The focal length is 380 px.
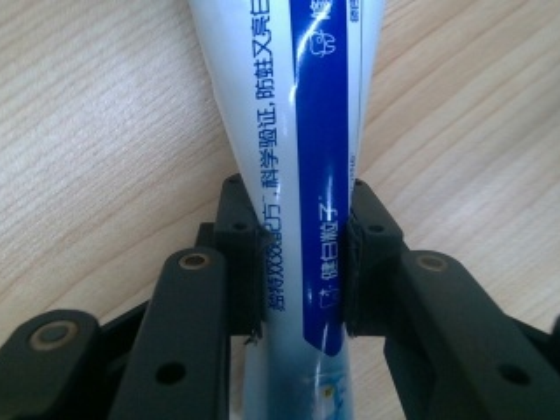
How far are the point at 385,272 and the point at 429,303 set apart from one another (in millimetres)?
18

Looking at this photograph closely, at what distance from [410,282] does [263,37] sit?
0.182 ft

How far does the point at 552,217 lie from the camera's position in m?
0.151

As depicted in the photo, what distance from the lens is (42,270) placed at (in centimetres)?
11.7

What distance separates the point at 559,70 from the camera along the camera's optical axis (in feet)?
0.469

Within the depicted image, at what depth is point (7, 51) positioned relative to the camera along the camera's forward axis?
108 mm

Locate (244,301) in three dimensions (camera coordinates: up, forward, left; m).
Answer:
(-0.021, 0.085, 0.008)

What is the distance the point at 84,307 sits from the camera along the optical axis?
0.121 meters

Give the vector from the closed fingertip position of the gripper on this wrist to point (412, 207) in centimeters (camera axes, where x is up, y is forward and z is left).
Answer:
(0.3, 2.7, -4.1)

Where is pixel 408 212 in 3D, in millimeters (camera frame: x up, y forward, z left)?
(-1, 139, -46)

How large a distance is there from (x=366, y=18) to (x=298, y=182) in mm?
35

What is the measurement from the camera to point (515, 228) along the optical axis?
0.487ft

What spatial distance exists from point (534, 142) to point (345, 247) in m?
0.103

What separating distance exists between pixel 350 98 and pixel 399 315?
46 mm

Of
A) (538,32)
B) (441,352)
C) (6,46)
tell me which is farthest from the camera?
(538,32)

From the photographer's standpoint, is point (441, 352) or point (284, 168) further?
point (284, 168)

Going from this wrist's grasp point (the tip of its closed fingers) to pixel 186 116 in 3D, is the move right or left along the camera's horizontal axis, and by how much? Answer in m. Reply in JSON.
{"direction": "left", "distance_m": 0.036}

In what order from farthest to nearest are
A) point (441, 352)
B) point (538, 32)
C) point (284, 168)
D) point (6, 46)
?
point (538, 32) → point (6, 46) → point (284, 168) → point (441, 352)

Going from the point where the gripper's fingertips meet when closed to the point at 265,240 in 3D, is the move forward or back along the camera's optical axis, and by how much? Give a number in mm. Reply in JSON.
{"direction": "back", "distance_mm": 25}

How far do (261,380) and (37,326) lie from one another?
5.8 centimetres

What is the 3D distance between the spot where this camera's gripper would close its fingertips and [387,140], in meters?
0.046

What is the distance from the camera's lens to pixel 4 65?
0.354ft

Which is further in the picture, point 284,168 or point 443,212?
point 443,212

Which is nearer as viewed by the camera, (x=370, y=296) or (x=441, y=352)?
(x=441, y=352)

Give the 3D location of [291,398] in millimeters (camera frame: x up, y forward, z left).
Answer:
(-48, 97, -3)

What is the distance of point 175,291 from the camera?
0.220 ft

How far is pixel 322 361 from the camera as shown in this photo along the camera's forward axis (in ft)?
0.310
